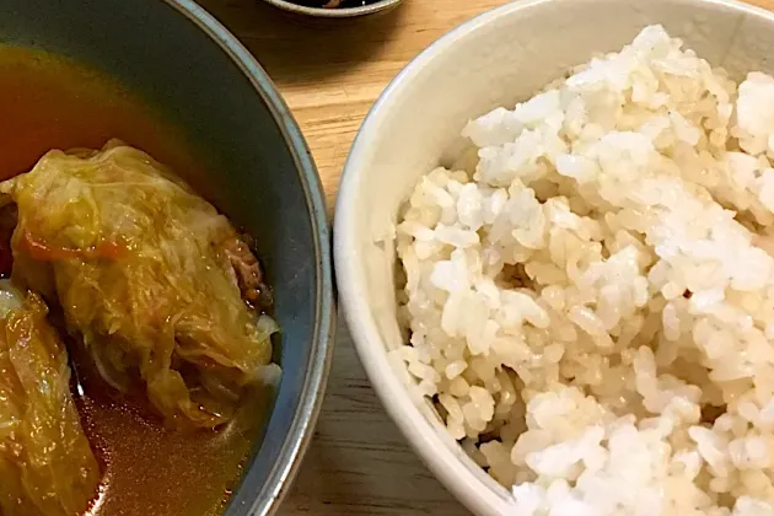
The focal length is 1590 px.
<question>I need to know which of pixel (121, 68) and pixel (154, 324) is farther from the camera.</question>
<answer>pixel (121, 68)</answer>
<question>I need the actual distance from the stuffed cabbage roll in broth at (143, 279) to pixel (121, 68), not the on-screen one. Give it in inches. Leave out the unit.</question>
<answer>2.7</answer>
<question>I'm checking: the stuffed cabbage roll in broth at (143, 279) further than 30 in from the camera? Reply YES or NO.</question>
<answer>NO</answer>
